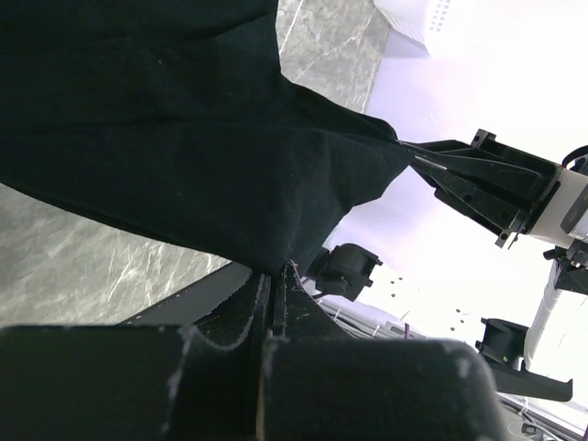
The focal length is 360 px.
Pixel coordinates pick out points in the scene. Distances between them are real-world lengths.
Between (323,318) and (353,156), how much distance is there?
7.43 inches

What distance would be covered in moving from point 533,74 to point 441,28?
0.200 meters

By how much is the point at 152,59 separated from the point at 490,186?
280 millimetres

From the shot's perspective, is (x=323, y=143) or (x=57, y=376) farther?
(x=323, y=143)

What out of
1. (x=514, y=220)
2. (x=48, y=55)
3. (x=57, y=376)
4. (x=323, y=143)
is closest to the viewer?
(x=57, y=376)

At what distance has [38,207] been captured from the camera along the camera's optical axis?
0.712ft

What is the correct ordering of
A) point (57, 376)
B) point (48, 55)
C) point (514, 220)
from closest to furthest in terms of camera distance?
point (57, 376) → point (48, 55) → point (514, 220)

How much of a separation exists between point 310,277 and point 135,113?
439mm

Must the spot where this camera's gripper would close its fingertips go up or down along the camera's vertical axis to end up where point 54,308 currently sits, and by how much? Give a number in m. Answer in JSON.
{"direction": "down", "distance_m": 0.044}

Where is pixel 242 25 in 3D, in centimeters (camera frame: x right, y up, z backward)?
(-4.2, 16.5, -29.8)

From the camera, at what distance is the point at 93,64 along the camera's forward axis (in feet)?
0.667

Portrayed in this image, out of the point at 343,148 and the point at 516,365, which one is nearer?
the point at 343,148

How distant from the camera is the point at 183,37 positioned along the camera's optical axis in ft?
0.829

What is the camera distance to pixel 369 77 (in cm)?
72.2

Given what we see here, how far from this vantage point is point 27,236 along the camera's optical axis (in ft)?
0.714

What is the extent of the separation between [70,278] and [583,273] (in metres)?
0.452

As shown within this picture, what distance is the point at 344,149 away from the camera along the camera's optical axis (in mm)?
256

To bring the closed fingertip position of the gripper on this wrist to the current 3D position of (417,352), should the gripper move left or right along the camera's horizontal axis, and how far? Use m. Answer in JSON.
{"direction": "right", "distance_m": 0.017}

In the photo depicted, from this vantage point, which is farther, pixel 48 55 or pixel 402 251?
pixel 402 251

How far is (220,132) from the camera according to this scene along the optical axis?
0.781ft

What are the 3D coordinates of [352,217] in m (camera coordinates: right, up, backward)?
(0.151, 0.014, -0.914)

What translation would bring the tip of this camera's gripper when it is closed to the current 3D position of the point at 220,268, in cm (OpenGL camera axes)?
(-8.5, -4.0, -30.4)

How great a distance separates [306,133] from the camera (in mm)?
250

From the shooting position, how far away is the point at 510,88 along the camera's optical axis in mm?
707

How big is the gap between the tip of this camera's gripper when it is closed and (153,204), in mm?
83

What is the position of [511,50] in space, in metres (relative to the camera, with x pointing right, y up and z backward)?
(0.425, 0.334, -0.692)

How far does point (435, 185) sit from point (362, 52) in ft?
1.237
